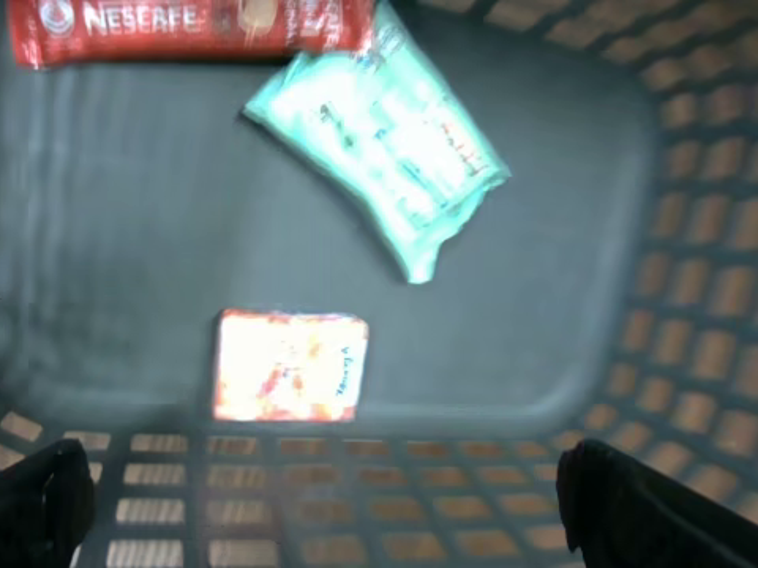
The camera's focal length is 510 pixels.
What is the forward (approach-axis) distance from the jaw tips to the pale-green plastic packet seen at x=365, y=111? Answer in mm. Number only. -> 177
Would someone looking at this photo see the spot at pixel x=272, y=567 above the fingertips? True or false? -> False
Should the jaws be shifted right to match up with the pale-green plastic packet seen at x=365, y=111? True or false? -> True
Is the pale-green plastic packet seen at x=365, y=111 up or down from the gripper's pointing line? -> up
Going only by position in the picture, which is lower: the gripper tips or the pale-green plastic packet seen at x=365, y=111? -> The gripper tips
